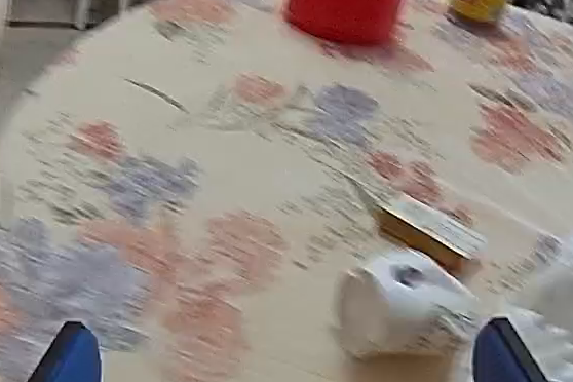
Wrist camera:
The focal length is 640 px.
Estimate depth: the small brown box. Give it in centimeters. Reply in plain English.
Approximately 40 cm.

